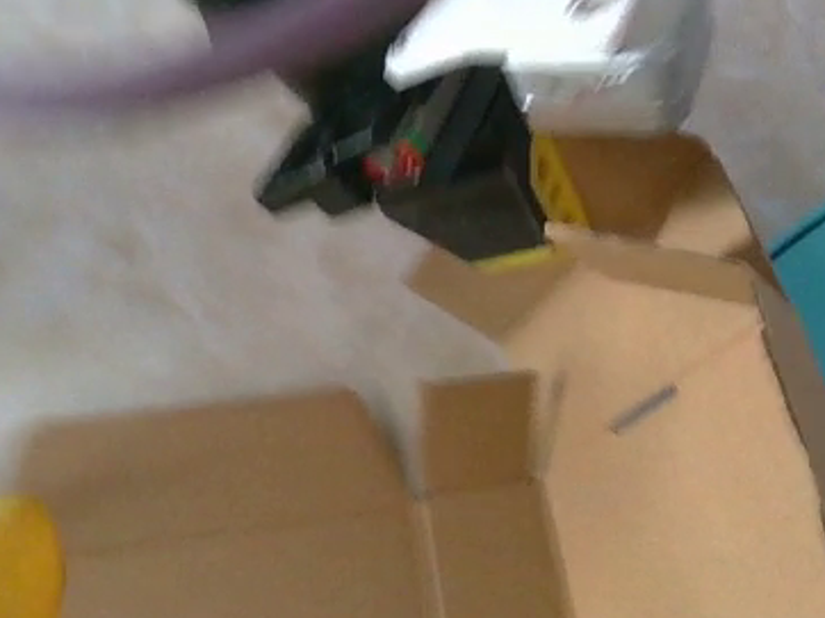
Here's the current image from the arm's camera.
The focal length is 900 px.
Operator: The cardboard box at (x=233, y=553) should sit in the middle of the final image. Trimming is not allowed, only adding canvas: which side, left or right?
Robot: left
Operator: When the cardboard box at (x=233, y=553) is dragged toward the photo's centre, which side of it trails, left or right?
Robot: left
